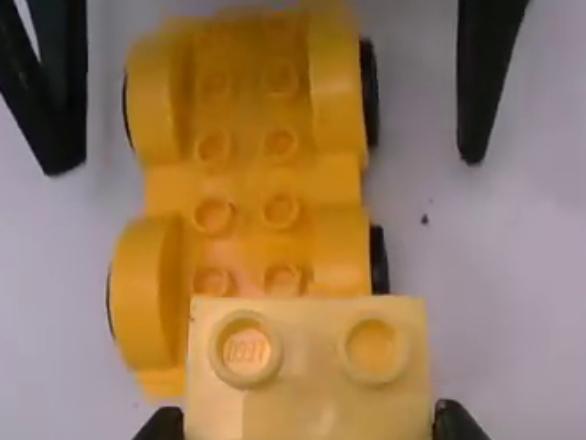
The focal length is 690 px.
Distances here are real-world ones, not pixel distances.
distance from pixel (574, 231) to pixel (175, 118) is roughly 3.9 inches
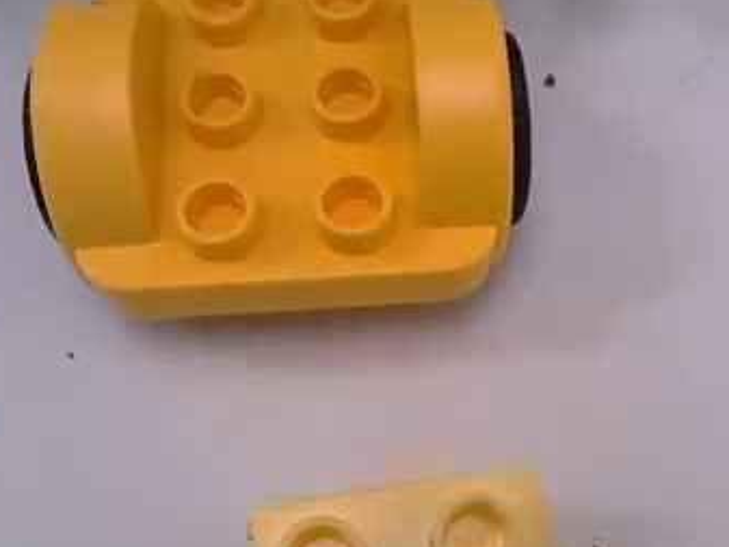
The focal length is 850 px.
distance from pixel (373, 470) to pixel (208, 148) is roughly 1.9 inches
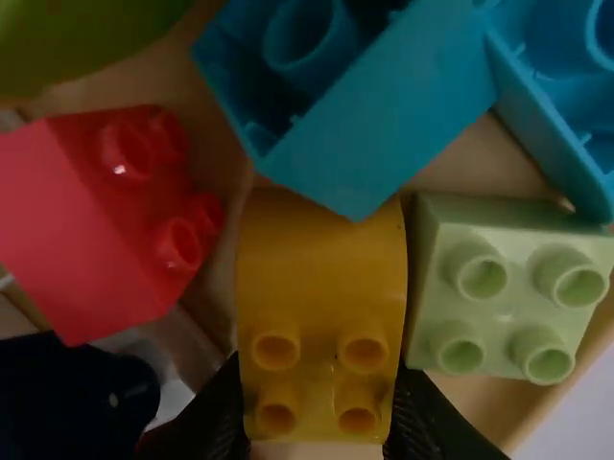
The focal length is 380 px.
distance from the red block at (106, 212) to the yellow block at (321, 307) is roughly 1.4 inches
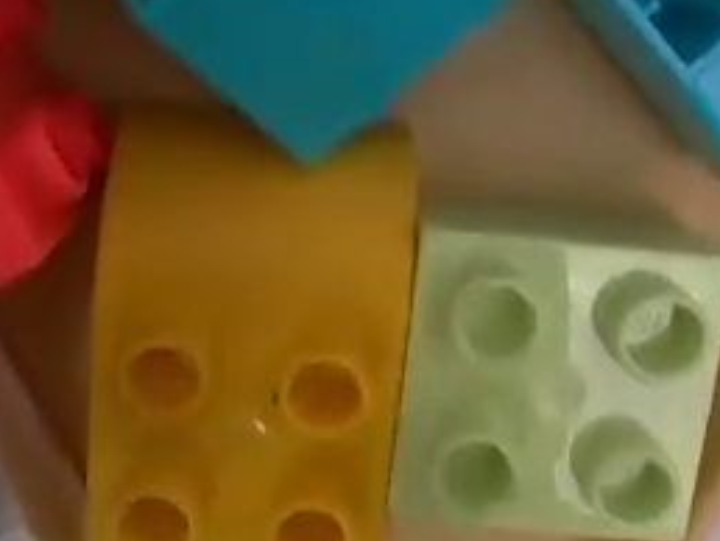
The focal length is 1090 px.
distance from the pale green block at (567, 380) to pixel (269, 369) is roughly 1.2 inches
